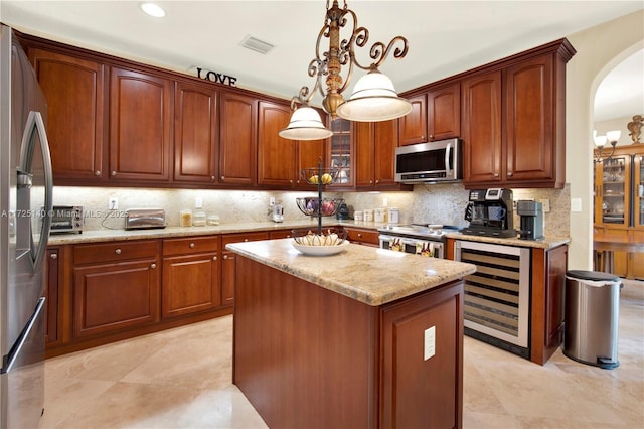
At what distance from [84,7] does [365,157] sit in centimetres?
315

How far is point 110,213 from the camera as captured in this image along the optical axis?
10.3 ft

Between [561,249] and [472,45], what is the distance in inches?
80.4

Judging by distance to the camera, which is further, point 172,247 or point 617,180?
point 617,180

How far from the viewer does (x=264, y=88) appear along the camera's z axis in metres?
4.10

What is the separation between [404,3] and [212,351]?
3.13m

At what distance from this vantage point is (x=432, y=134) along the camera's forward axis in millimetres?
3496

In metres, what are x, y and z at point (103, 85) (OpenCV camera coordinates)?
(-1.98, -1.17, 2.82)

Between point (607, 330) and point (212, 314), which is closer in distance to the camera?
point (607, 330)

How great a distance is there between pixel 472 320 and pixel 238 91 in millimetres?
3434

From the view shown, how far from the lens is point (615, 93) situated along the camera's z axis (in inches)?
160

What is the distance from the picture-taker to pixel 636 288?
4301mm

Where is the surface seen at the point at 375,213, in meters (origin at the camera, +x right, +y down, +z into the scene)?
(0.74, -0.01, 4.32)

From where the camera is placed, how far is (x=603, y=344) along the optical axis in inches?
92.2

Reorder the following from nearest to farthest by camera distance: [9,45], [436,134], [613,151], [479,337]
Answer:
[9,45]
[479,337]
[436,134]
[613,151]

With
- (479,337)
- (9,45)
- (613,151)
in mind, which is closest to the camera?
(9,45)

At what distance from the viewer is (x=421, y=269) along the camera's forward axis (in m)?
1.41

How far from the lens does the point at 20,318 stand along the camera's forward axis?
4.29ft

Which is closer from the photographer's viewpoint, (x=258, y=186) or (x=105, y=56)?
(x=105, y=56)

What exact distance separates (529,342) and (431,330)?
1696 millimetres

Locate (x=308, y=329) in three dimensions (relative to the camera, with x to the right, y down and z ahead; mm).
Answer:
(-61, 520, 1412)

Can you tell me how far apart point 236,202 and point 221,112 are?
1116 millimetres

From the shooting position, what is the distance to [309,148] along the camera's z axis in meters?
4.34
